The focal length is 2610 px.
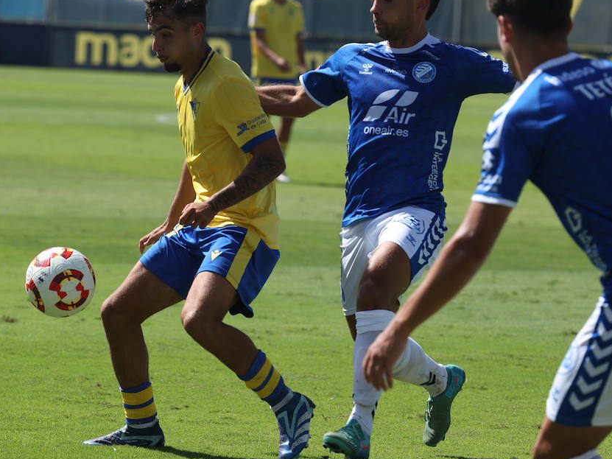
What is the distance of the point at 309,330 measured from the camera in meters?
16.5

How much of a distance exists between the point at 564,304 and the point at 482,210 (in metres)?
11.6

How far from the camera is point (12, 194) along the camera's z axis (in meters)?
27.7

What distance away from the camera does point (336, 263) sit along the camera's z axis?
21.5m

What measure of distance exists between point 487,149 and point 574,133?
276 millimetres

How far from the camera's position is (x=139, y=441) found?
11.2m

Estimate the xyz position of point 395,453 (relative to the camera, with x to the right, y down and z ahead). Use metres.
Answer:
(0.39, 0.97, 11.33)

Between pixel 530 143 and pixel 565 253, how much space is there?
1622 centimetres

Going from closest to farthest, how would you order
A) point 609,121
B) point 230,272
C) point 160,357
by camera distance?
point 609,121
point 230,272
point 160,357

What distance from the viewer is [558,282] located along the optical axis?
2052 centimetres

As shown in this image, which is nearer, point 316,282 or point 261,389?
point 261,389

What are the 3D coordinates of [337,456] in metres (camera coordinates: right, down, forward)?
(0.14, 0.98, 11.27)

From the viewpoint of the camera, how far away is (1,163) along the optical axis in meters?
32.7

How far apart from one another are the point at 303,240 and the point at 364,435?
42.3ft

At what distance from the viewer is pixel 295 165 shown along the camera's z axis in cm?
3563

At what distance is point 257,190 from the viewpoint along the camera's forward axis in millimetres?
10858

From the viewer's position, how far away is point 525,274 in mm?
21215

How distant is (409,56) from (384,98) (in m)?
0.25

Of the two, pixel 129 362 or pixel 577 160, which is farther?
pixel 129 362

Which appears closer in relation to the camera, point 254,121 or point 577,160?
point 577,160

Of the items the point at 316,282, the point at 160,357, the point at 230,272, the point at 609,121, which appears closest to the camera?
the point at 609,121

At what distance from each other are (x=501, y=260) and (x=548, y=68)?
49.5ft

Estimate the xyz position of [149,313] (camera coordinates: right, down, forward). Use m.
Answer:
(-0.68, 0.36, 11.28)
